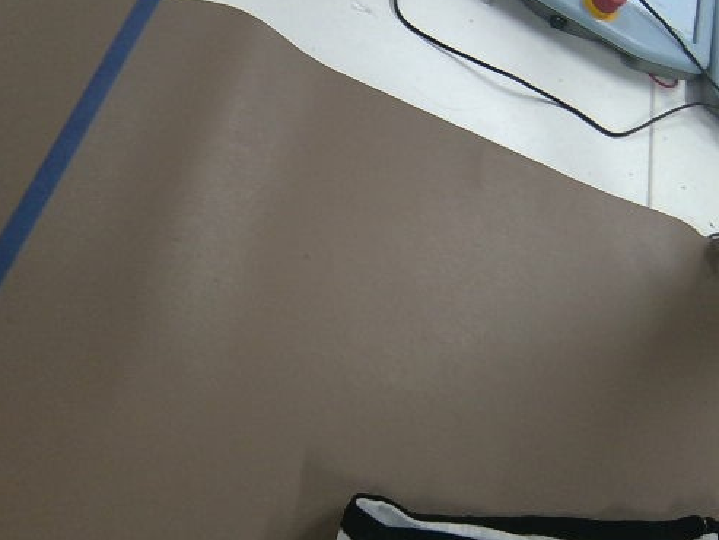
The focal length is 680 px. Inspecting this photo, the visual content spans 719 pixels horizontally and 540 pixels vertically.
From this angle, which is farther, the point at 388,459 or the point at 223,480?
the point at 388,459

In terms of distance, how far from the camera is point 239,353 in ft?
1.036

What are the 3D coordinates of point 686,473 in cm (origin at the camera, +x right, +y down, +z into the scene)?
(17.9, 11.1, 37.5)

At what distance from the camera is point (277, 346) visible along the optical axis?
0.326 m

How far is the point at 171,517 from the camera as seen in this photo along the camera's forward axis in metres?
0.288

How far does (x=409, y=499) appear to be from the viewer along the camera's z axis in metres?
0.337

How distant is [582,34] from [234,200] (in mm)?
309

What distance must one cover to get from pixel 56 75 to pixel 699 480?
386 mm

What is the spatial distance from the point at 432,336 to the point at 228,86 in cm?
16.8

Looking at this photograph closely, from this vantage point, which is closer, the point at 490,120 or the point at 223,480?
the point at 223,480

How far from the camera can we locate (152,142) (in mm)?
310

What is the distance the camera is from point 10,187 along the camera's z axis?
0.278 metres

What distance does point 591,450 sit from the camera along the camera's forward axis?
1.201ft

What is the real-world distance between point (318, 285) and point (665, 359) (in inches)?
8.18

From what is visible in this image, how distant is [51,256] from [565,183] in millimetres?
309

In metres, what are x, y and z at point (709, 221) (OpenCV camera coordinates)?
(0.268, -0.038, 0.525)

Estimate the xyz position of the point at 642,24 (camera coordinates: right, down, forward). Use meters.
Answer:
(0.211, -0.183, 0.508)

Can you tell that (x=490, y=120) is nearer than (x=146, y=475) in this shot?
No

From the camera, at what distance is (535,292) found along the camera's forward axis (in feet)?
1.320

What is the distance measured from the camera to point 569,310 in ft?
1.293

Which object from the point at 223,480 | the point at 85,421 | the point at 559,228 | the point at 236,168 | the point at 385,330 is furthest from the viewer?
the point at 559,228

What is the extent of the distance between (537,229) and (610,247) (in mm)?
44

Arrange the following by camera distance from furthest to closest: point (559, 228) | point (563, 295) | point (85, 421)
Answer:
1. point (559, 228)
2. point (563, 295)
3. point (85, 421)
